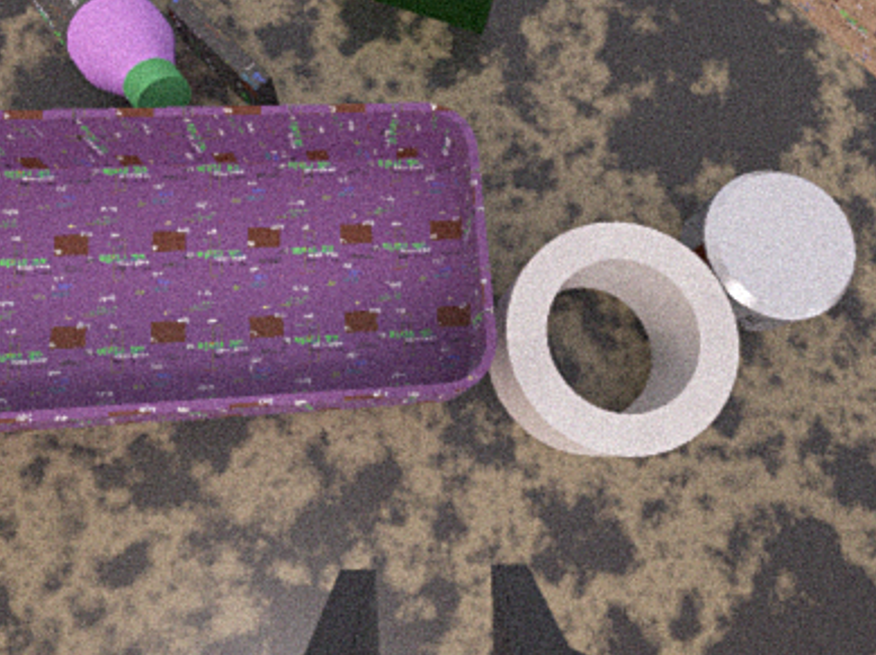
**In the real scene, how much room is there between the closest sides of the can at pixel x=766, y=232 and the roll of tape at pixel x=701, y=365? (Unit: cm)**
1.4

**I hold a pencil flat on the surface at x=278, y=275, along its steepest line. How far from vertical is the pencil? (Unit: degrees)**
90

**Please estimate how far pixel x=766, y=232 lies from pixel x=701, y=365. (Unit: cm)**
9.1

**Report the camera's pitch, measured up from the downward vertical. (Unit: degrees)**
14

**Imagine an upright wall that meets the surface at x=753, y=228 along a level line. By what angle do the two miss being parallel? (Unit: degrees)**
90

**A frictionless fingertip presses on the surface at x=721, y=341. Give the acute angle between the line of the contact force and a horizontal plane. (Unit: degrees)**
90

